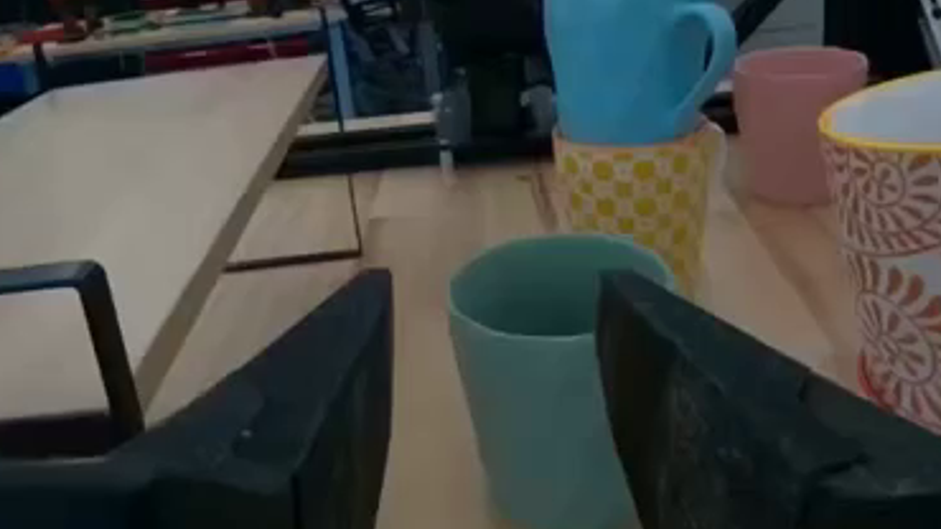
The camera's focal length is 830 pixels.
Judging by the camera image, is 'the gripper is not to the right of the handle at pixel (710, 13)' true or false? true
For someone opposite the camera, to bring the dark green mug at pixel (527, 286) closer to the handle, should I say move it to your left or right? left
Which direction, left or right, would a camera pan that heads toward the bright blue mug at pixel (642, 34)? right
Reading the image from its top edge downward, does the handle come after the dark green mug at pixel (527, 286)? no
